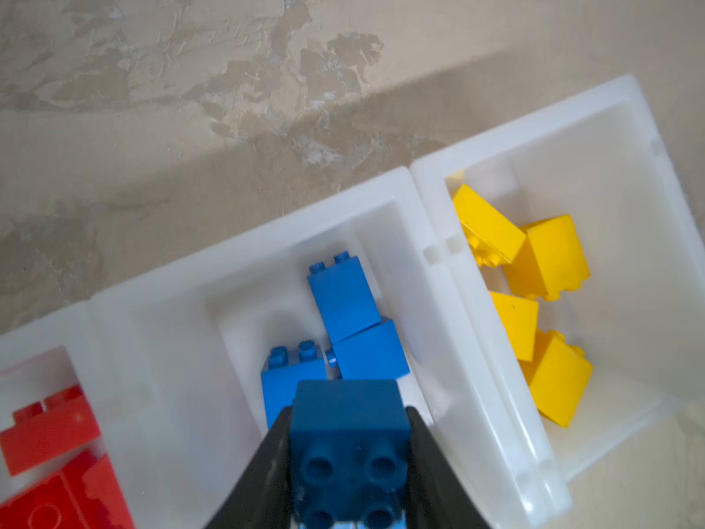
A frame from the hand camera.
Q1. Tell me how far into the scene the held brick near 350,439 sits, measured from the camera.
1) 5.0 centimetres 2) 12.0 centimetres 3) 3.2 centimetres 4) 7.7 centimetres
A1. 4) 7.7 centimetres

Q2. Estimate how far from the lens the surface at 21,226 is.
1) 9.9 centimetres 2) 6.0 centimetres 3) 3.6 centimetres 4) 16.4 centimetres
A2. 4) 16.4 centimetres

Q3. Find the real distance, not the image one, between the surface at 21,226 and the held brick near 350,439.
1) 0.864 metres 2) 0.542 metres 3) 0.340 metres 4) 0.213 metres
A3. 4) 0.213 metres

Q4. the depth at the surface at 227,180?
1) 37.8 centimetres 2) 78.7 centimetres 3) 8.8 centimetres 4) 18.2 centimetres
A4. 4) 18.2 centimetres

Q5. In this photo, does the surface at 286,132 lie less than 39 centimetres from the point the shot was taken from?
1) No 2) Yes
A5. 2) Yes

